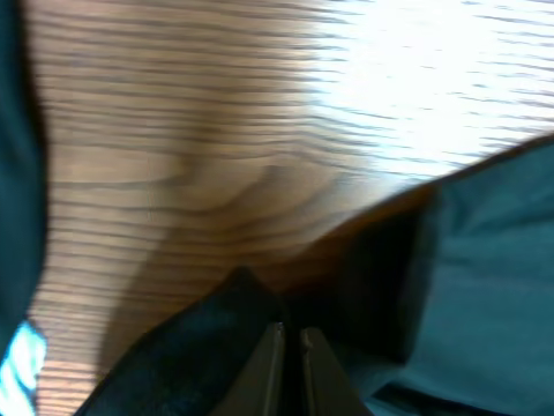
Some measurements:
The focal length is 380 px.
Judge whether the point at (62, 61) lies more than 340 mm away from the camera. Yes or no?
No
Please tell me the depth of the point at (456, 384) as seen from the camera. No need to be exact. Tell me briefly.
191 mm.
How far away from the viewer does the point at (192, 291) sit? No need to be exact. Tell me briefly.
Depth: 188 mm.
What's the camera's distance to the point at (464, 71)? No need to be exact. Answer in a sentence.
It's roughly 142 mm from the lens.
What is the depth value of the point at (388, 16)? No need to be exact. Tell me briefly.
Roughly 137 mm from the viewpoint.
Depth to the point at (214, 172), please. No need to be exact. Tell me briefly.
About 165 mm.
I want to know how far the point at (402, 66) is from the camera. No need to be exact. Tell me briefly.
About 143 mm.
